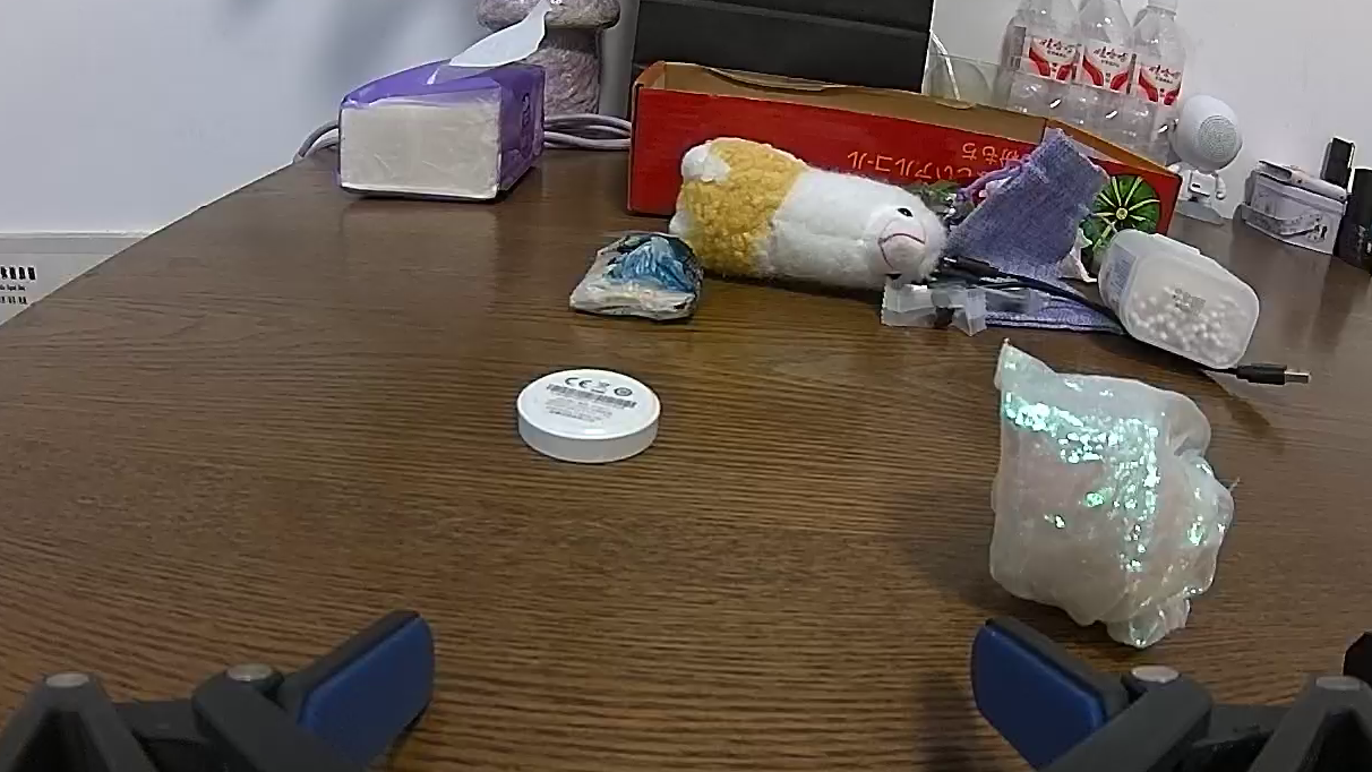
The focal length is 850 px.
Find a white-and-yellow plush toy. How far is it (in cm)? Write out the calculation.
Position in the image: (753, 212)
Endpoints: (678, 197), (944, 245)
Size in pixels = √((944 − 678)² + (245 − 197)²) = 270 px
Actual size ≈ 11.8 cm
Depth = focal length × actual size ÷ size in pixels = 850 × 11.8 ÷ 270 = 37.1 cm
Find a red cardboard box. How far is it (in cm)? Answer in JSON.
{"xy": [859, 130], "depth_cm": 43.8}
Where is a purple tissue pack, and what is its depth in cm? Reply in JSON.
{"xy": [463, 136], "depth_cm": 44.6}
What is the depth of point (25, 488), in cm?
18.6
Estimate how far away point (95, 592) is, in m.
0.157
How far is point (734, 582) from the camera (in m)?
0.192
